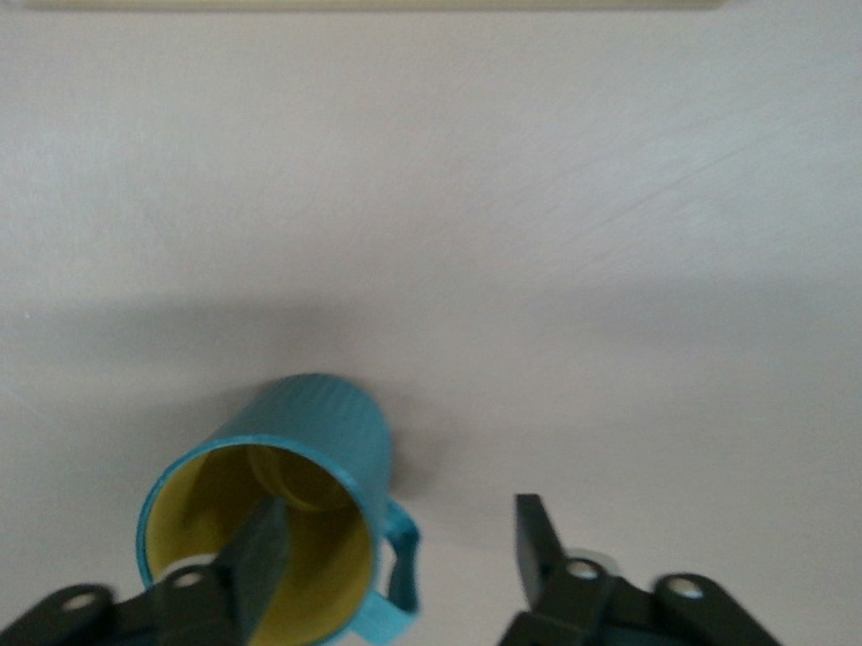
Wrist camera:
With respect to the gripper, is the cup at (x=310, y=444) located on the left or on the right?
left
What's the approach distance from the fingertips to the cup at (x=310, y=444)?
13 millimetres
